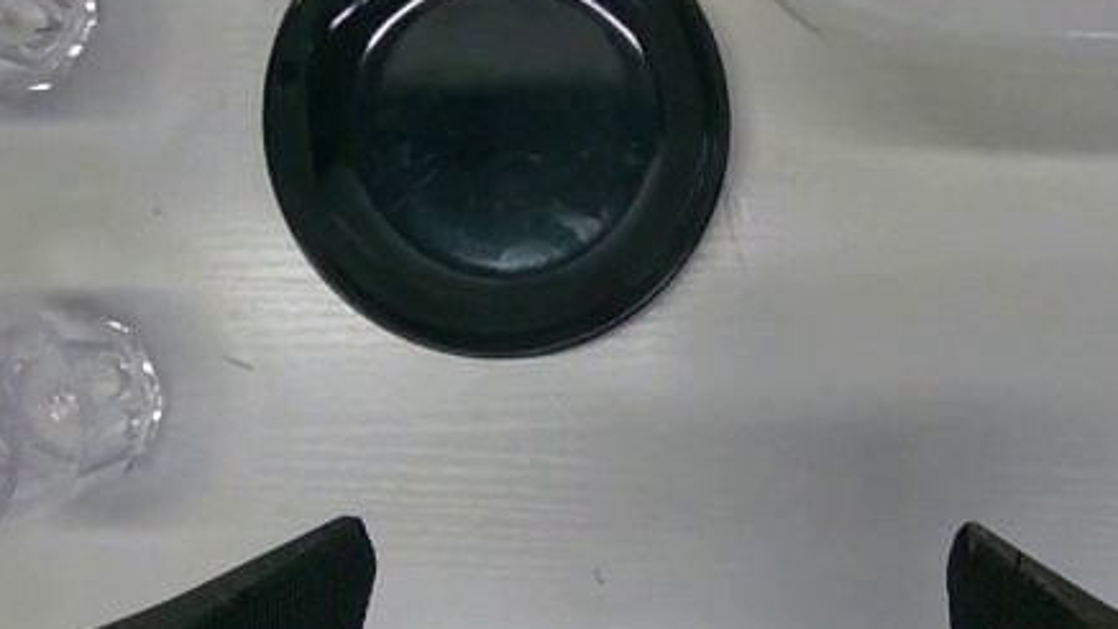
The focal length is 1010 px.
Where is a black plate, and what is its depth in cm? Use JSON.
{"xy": [497, 116], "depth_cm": 33.2}
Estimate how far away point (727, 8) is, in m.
0.332
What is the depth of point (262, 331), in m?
0.346
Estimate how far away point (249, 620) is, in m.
0.109
